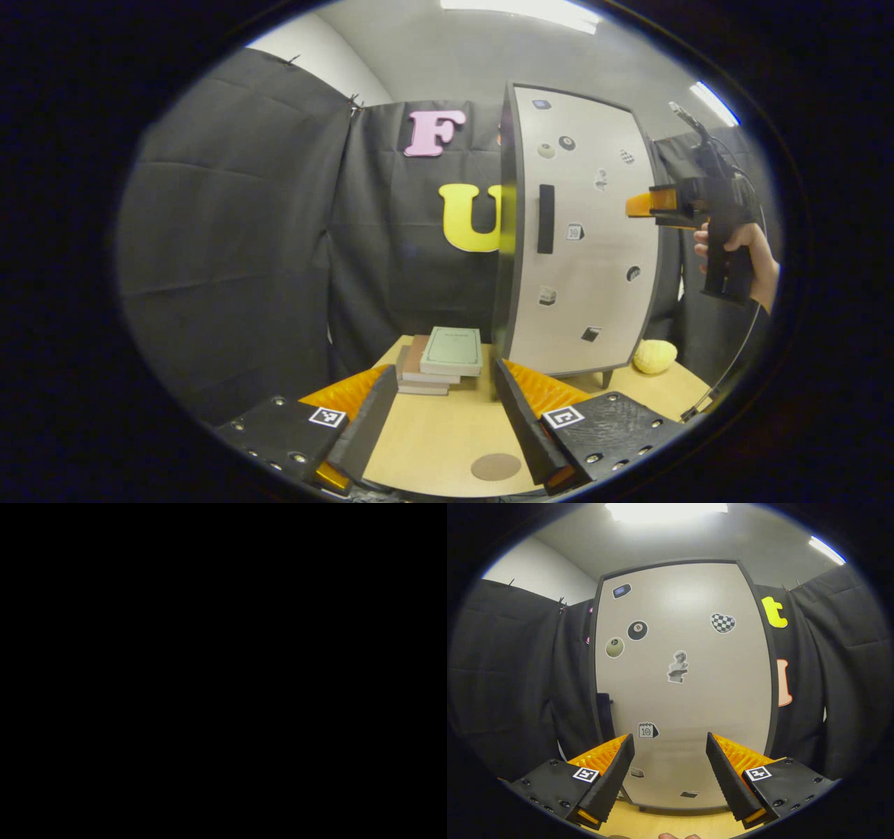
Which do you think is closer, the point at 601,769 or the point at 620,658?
the point at 601,769

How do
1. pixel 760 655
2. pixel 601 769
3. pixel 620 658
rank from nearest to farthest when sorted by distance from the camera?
pixel 601 769, pixel 760 655, pixel 620 658

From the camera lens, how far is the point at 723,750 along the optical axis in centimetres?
10.1

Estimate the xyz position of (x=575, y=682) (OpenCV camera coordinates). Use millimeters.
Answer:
(-646, 80, 857)

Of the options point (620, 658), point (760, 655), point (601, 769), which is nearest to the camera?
point (601, 769)

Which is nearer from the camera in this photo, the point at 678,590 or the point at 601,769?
the point at 601,769

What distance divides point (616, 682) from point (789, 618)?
1001 mm

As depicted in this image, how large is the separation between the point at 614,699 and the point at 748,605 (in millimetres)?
354

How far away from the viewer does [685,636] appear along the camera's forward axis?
0.27 meters

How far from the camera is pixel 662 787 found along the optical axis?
0.848 feet

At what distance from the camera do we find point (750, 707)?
24.1 centimetres

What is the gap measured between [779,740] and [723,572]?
100.0 centimetres

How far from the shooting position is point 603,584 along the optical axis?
313 millimetres

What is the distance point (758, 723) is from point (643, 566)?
49.4 cm

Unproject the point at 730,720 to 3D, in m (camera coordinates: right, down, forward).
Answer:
(0.112, 0.104, 0.246)

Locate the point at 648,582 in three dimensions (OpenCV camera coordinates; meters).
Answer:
(-0.050, -0.238, 0.290)

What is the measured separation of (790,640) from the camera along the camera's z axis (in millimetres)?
657

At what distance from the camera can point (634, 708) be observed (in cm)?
27.7

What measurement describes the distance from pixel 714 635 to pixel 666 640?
0.295ft

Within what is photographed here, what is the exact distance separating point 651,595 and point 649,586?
0.03 meters

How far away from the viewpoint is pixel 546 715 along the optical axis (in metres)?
0.78

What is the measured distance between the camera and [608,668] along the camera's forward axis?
291 millimetres
